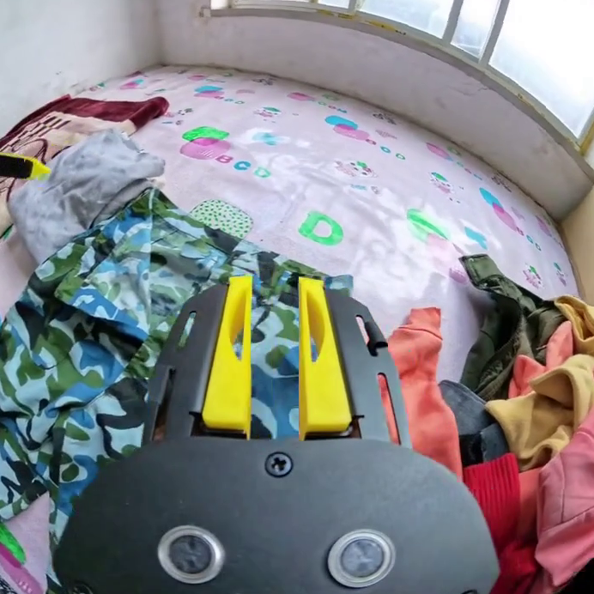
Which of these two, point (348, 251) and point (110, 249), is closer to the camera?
point (110, 249)

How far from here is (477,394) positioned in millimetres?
411

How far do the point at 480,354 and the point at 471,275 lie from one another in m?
0.23

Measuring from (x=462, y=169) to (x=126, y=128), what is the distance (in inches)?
67.20

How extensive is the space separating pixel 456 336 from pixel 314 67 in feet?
6.20

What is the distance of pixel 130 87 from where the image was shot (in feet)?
3.54

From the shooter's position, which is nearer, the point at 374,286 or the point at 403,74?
the point at 374,286

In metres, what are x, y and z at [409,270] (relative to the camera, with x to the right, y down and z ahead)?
(0.299, -0.065, 0.610)

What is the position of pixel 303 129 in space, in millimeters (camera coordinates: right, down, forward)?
(43, -740, 922)

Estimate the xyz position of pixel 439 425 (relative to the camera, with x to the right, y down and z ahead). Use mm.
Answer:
(219, 196, 309)

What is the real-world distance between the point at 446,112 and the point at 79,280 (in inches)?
80.98

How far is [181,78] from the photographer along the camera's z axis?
47.61 inches

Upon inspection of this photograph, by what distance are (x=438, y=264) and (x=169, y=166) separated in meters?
0.89

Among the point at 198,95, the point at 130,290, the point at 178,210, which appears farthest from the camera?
the point at 198,95

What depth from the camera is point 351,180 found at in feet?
2.51

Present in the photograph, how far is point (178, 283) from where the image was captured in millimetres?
445

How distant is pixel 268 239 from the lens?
566 millimetres

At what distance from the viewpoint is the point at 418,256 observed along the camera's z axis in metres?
0.65

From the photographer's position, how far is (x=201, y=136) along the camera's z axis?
0.77 meters

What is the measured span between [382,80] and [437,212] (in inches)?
47.02

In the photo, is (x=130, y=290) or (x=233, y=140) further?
(x=233, y=140)

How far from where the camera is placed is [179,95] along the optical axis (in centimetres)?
100.1

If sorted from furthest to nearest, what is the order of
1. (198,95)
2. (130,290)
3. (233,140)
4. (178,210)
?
(198,95) → (233,140) → (178,210) → (130,290)
